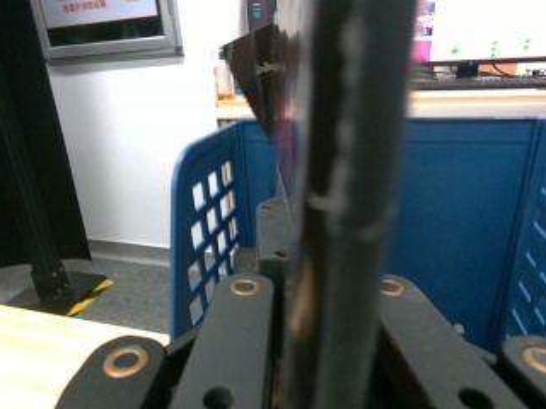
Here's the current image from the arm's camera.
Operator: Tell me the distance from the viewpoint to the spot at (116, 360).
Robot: Around 55 millimeters
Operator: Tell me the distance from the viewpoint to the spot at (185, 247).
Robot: Around 175 millimeters
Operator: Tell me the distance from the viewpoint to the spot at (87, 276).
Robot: Around 1641 millimeters
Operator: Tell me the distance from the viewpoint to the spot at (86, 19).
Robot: Around 1380 millimeters
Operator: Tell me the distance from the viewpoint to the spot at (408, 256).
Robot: Around 238 millimeters
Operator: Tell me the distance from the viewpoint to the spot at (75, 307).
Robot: Around 1478 millimeters
